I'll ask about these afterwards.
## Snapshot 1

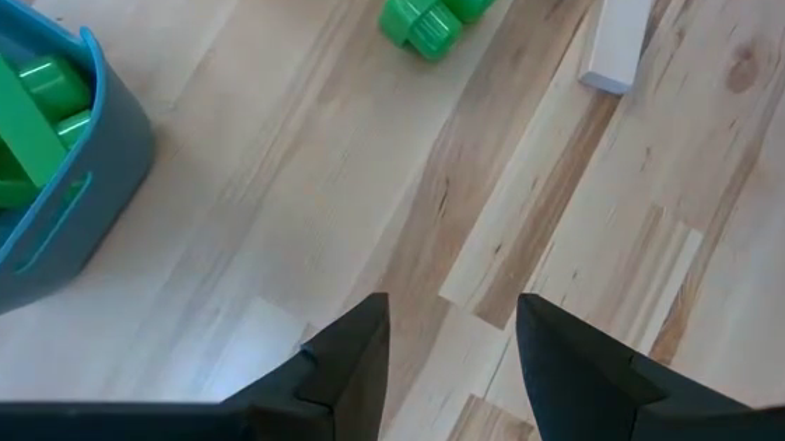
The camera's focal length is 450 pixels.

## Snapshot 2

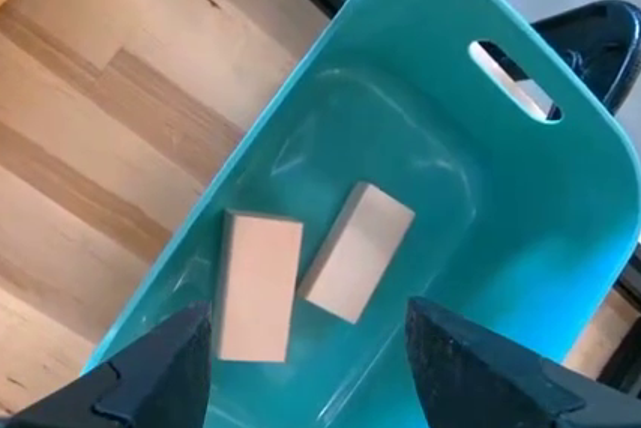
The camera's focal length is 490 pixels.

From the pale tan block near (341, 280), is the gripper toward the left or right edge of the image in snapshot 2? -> Left
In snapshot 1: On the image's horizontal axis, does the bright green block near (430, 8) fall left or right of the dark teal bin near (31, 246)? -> Right
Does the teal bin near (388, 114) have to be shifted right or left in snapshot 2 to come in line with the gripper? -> Left
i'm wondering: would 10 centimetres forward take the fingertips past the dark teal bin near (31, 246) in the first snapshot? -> Yes
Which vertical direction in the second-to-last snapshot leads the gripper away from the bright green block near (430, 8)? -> Down
